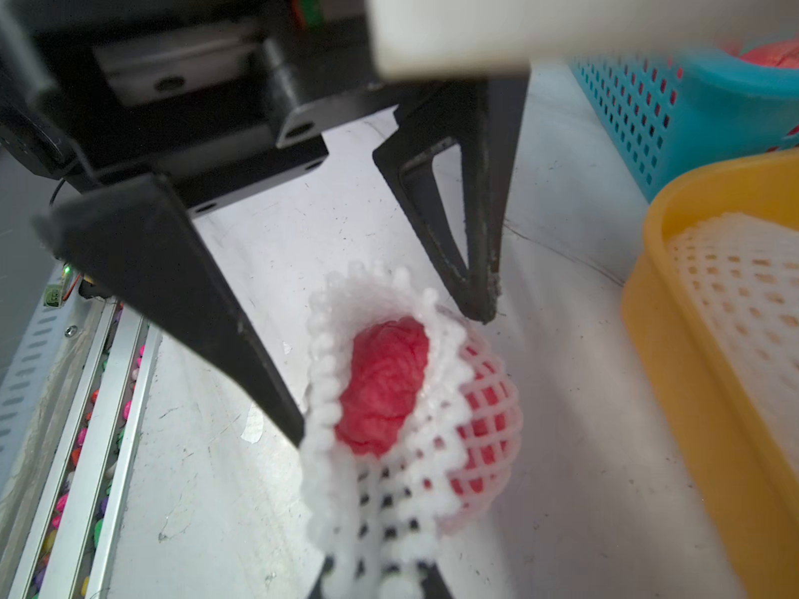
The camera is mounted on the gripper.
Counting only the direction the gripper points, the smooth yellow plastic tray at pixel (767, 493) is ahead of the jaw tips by 5 millimeters.
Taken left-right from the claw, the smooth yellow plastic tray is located 121 millimeters right.
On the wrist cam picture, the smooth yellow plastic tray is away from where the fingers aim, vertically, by 10 millimeters down.
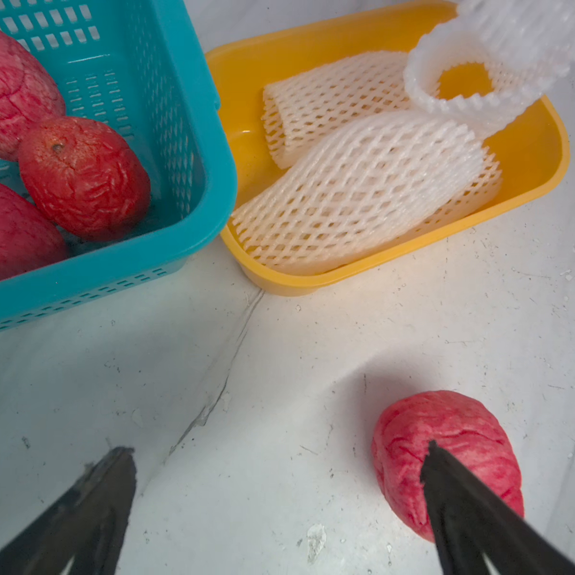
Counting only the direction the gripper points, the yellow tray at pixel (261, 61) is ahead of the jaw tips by 203 millimeters.
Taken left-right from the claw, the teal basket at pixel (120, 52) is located 137 millimeters left.
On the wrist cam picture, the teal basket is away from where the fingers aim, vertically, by 127 millimeters up.
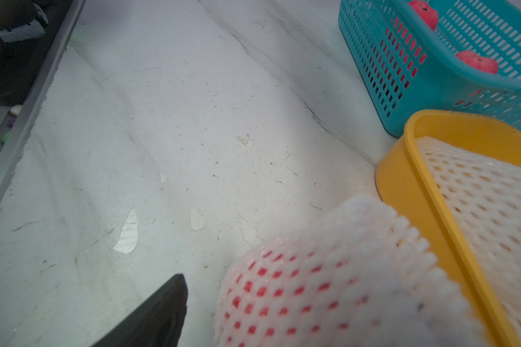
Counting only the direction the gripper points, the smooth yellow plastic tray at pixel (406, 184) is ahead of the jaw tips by 79 millimeters.
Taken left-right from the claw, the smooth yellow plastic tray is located 105 millimeters right.
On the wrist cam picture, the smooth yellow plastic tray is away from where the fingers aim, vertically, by 6 millimeters up.
